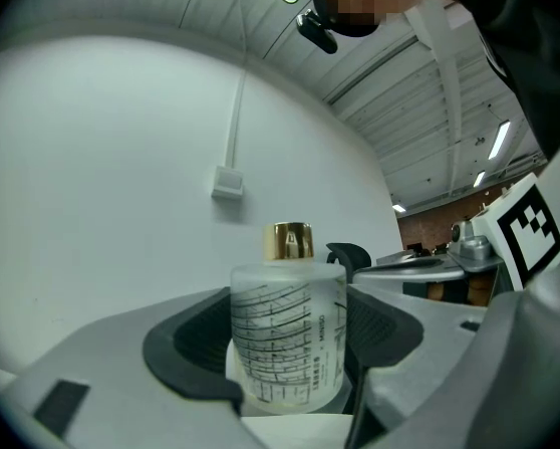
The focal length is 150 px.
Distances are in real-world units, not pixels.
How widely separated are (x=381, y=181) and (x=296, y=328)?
1.924m

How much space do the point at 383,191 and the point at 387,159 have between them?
3.673ft

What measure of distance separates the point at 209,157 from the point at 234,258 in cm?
31.9

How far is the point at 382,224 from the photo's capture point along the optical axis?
1121 millimetres

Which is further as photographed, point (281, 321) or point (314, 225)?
point (314, 225)

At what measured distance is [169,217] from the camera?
33.8cm

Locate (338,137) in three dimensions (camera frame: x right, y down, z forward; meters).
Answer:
(0.477, -0.718, 1.076)

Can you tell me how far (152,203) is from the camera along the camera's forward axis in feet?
1.045

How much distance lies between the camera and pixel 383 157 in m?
2.006

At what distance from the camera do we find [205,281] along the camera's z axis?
354mm

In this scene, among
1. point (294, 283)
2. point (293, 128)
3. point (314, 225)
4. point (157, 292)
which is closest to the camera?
point (294, 283)

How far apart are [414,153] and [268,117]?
2660 mm

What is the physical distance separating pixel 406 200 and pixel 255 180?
404.1 cm

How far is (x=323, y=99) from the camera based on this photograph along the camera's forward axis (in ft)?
3.960

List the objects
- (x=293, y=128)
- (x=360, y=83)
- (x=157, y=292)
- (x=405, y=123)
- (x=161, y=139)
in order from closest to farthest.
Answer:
(x=157, y=292) < (x=161, y=139) < (x=293, y=128) < (x=360, y=83) < (x=405, y=123)

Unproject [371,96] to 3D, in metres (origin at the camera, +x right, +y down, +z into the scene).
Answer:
(0.884, -1.246, 1.043)

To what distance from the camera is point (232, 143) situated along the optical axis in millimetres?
482

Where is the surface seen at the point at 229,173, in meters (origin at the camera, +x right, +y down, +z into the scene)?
(-0.148, -0.147, 0.415)

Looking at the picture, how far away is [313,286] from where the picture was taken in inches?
2.53

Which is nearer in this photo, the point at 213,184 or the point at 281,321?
the point at 281,321

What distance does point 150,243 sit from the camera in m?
0.301

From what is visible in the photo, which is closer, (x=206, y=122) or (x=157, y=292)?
(x=157, y=292)

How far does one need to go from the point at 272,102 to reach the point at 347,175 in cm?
65.7
